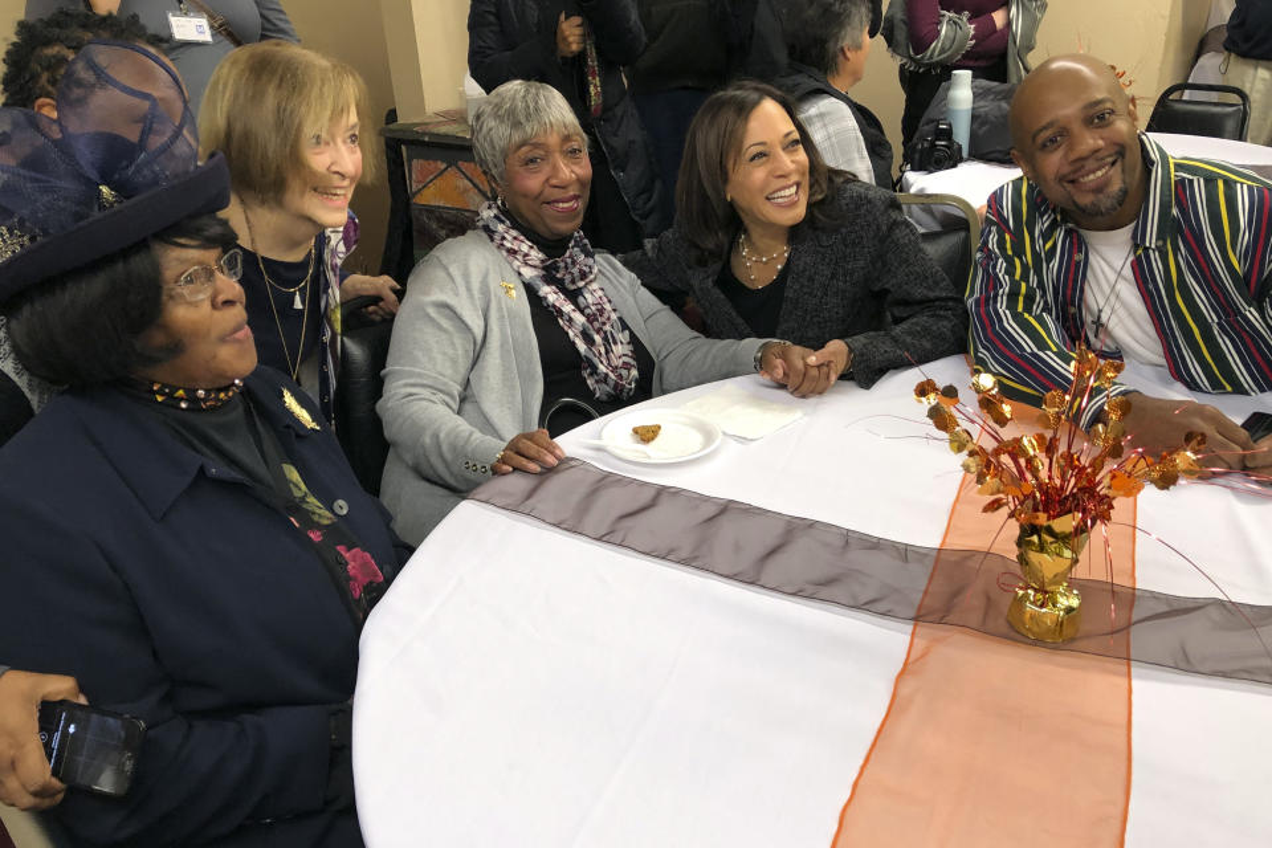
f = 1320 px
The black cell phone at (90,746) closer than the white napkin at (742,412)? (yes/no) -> yes
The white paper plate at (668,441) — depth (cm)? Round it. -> 216 centimeters
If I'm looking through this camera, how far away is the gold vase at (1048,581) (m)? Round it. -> 1.66 meters
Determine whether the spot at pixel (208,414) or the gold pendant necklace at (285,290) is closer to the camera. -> the spot at pixel (208,414)
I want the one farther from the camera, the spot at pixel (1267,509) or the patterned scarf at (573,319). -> the patterned scarf at (573,319)
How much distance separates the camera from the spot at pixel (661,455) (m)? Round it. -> 2.12 meters
